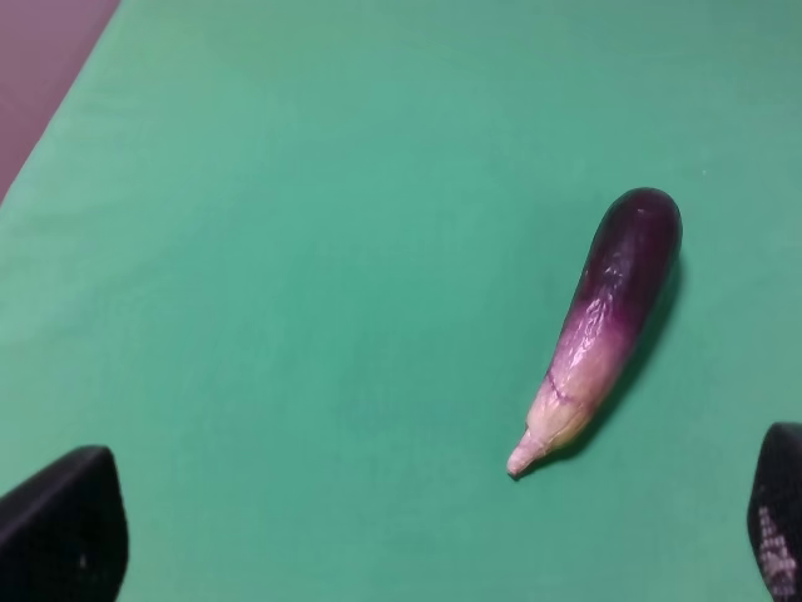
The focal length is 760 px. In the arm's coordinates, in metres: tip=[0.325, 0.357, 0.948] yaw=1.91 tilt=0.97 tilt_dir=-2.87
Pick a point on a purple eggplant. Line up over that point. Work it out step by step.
Purple eggplant: pixel (604, 320)
Spot straight below the gripper: below the picture
Offset right in the picture ≈ 0.107 m
Offset up in the picture ≈ 0.143 m
Picture right, in the arm's axes = (cos(yaw), sin(yaw)) = (cos(1.91), sin(1.91)) = (-0.333, 0.943)
Picture up, in the arm's axes = (-sin(yaw), cos(yaw)) = (-0.943, -0.333)
Move = offset right × picture right + offset up × picture up = 0.107 × (-0.333, 0.943) + 0.143 × (-0.943, -0.333) = (-0.170, 0.053) m
Goal = tip + move = (0.325, 0.357) + (-0.170, 0.053) = (0.155, 0.410) m
Distance to move = √((-0.170)² + 0.053²) = 0.178 m
Already lined up (within 0.02 m)? 0.178 ≥ 0.02, so no
